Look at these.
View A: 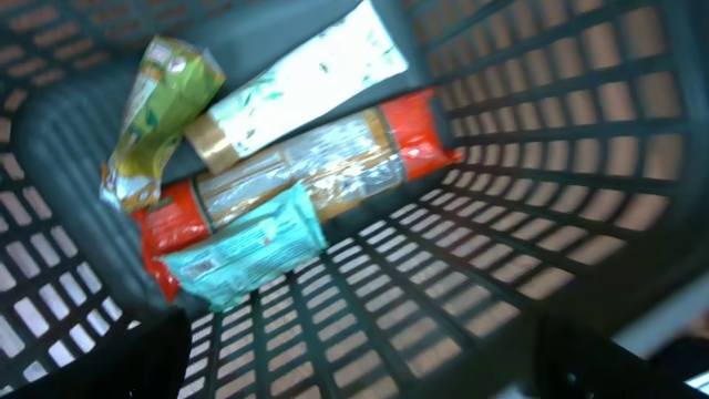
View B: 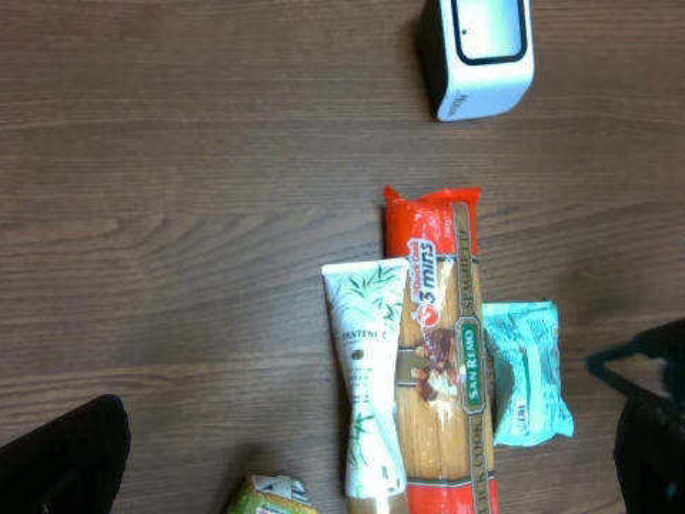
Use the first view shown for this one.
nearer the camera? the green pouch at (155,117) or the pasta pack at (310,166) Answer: the green pouch
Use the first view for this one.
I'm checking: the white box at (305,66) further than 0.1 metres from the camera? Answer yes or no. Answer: yes
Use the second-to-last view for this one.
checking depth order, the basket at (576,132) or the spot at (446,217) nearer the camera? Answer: the basket at (576,132)
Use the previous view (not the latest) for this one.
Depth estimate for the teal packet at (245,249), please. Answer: 0.301 metres
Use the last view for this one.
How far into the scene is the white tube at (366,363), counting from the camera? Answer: 0.356 metres
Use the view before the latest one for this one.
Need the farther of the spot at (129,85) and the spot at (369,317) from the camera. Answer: the spot at (129,85)
